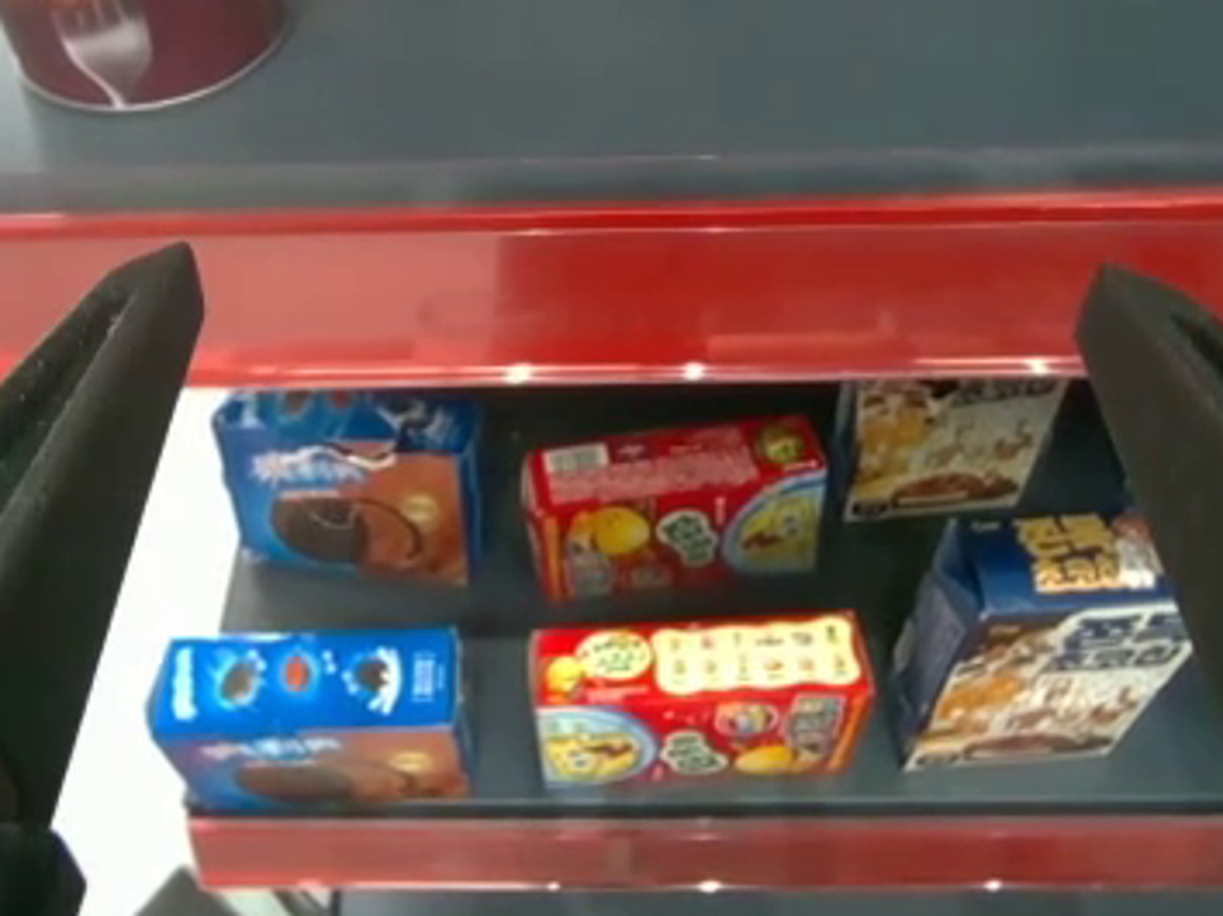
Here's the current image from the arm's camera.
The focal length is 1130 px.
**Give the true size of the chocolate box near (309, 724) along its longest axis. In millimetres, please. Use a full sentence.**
End to end, the chocolate box near (309, 724) spans about 128 mm.

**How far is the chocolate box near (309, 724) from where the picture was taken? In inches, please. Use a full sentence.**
From the viewpoint of this photo, the chocolate box near (309, 724) is 18.2 in away.

